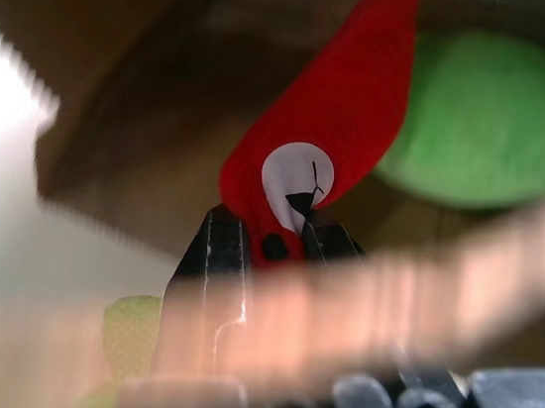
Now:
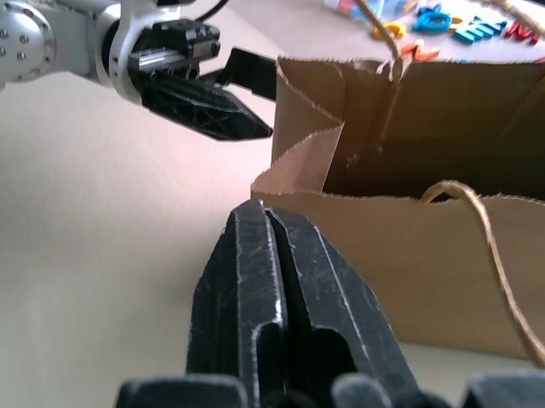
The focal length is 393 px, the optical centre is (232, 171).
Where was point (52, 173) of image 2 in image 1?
out of view
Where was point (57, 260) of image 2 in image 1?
out of view
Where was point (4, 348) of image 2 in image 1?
out of view
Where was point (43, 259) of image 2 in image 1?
out of view
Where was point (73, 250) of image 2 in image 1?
out of view
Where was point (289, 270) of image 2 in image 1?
on the gripper
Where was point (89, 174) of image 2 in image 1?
out of view
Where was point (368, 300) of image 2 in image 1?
on the gripper
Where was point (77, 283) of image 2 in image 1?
out of view
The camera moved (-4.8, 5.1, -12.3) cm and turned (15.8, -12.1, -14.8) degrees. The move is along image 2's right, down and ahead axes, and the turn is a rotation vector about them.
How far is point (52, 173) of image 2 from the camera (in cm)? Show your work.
Match in image 1: out of view, so can't triangulate
Estimated depth ~ 33.8 cm
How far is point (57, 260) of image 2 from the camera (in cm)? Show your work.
Match in image 1: out of view, so can't triangulate
Estimated depth ~ 27.4 cm
